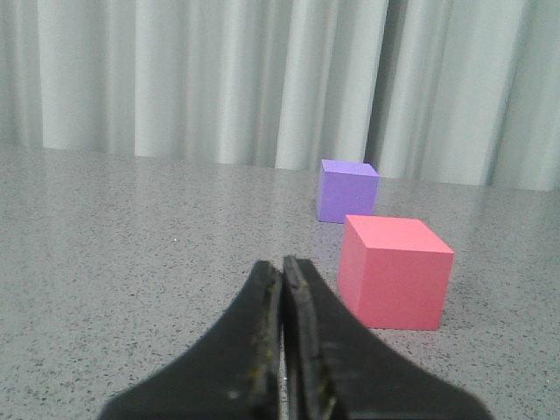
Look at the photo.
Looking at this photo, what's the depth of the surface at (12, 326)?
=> Looks like 0.264 metres.
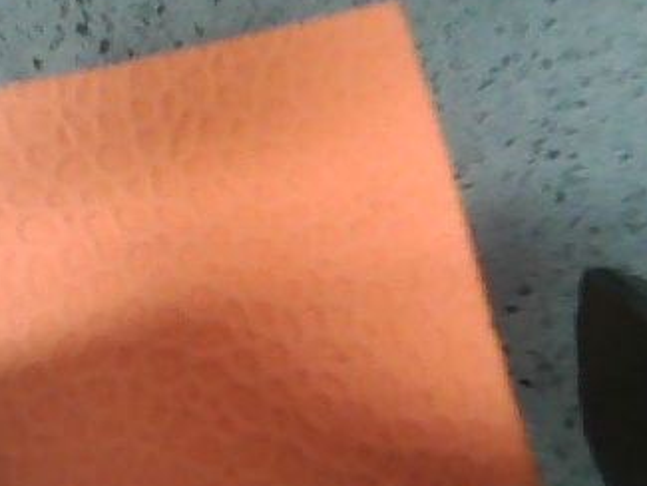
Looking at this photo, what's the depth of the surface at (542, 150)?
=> Looks like 0.178 metres.
